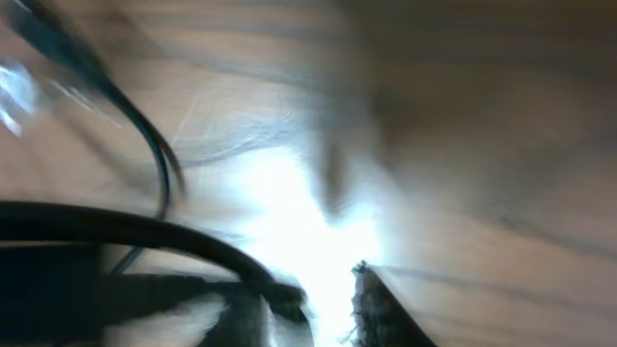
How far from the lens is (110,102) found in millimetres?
134

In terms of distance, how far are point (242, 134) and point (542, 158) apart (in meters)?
0.100

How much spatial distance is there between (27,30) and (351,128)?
0.121m

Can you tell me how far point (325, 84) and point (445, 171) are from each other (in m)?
0.050

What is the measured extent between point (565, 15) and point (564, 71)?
0.016m

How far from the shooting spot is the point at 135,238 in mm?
147

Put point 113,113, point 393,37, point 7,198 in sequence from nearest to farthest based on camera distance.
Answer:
point 393,37, point 113,113, point 7,198

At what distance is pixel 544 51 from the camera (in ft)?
0.350

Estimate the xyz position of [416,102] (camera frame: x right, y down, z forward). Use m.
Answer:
(0.035, -0.023, 0.117)

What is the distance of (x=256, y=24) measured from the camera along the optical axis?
0.117 metres

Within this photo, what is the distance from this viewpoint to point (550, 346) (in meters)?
0.139

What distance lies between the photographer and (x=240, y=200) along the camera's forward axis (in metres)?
0.139

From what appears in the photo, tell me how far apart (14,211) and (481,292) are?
0.638 ft

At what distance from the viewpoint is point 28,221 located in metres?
0.149

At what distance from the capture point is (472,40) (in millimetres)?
109

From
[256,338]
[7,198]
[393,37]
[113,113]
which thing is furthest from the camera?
[7,198]

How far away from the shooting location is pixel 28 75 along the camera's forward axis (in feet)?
0.443

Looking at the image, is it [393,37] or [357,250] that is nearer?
[393,37]

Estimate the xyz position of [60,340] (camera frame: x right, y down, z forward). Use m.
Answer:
(-0.114, 0.076, 0.163)

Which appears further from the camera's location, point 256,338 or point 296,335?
point 296,335

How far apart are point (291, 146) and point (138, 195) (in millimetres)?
67

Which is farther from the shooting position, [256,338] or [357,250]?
[357,250]

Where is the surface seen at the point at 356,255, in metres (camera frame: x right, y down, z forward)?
(0.018, 0.031, 0.139)
